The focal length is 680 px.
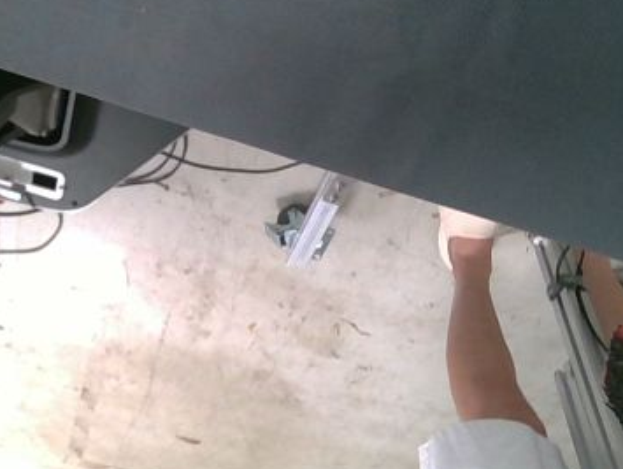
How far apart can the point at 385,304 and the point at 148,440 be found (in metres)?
0.918

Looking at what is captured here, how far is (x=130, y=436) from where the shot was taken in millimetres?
2042

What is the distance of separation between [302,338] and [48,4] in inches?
60.53

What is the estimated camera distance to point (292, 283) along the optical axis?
1.575m

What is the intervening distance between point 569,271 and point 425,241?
0.436 m

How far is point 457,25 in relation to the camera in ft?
0.686

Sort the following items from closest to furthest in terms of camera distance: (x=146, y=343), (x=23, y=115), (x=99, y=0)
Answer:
1. (x=99, y=0)
2. (x=23, y=115)
3. (x=146, y=343)

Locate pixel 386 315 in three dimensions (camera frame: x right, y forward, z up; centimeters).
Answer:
(17.1, 163.8, -18.7)

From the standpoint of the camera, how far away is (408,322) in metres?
1.655

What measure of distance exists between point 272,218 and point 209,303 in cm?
31.6

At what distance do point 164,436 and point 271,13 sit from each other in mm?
1999

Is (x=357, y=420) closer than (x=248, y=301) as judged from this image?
No

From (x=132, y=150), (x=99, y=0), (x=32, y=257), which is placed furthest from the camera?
(x=32, y=257)

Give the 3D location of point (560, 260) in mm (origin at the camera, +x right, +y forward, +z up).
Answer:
(369, 1071, -38)

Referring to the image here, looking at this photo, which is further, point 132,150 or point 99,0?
point 132,150

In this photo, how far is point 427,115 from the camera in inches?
9.09

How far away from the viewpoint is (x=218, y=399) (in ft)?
6.209

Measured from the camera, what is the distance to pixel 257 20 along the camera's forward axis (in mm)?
208

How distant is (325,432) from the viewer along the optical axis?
1.990m

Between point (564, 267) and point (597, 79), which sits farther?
point (564, 267)

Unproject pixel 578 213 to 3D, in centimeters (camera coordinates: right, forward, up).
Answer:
(9.6, 26.0, 0.8)

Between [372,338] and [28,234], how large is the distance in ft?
2.796

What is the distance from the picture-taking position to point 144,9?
20.5cm
